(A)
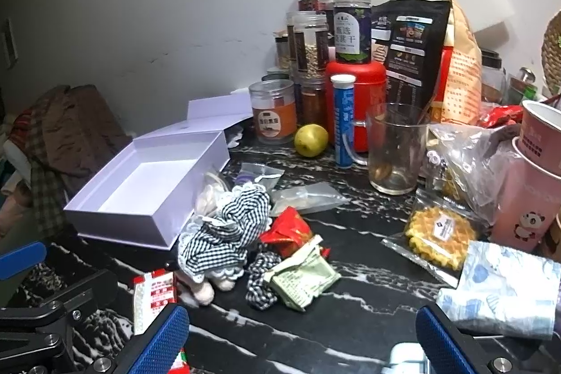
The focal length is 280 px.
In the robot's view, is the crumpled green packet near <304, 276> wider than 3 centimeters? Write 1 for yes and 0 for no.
1
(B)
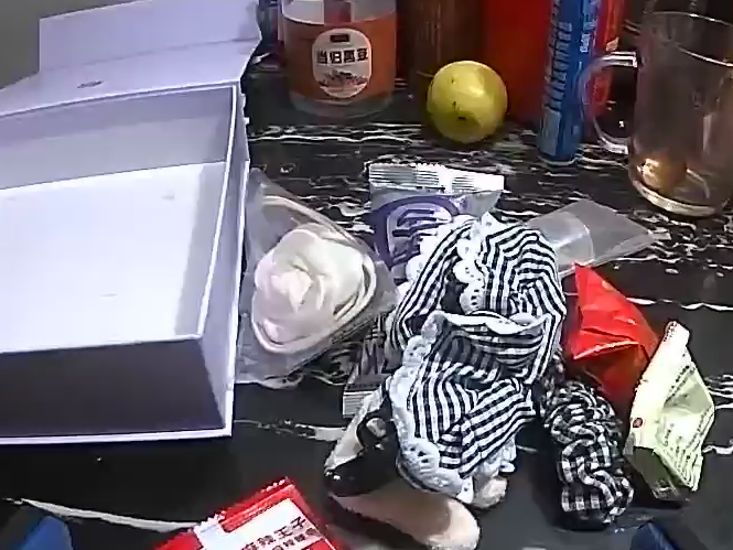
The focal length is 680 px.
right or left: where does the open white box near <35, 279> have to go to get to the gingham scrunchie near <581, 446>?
right
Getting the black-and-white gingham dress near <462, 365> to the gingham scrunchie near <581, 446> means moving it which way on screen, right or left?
right
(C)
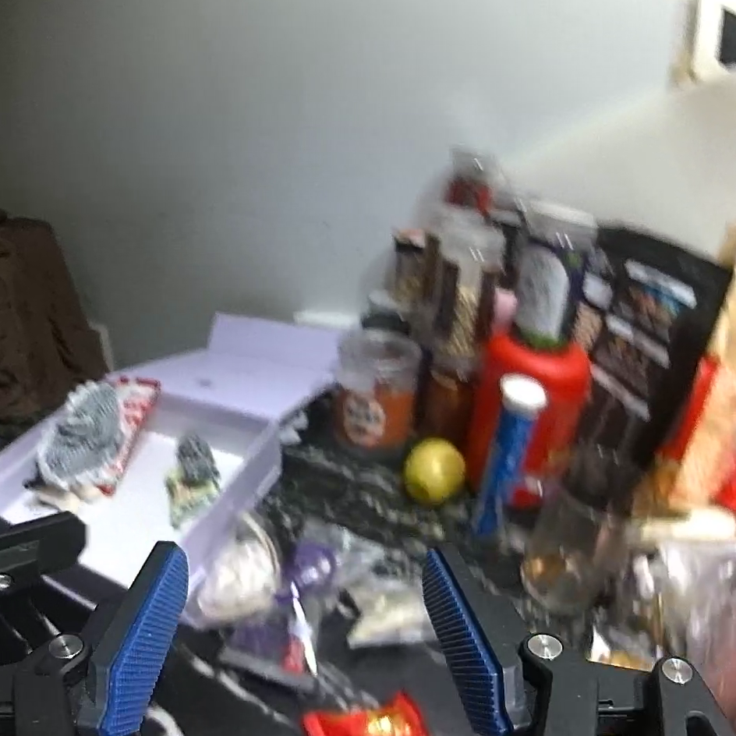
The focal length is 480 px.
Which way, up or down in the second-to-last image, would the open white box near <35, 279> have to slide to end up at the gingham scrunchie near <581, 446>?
down
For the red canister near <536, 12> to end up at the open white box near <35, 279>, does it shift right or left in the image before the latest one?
left
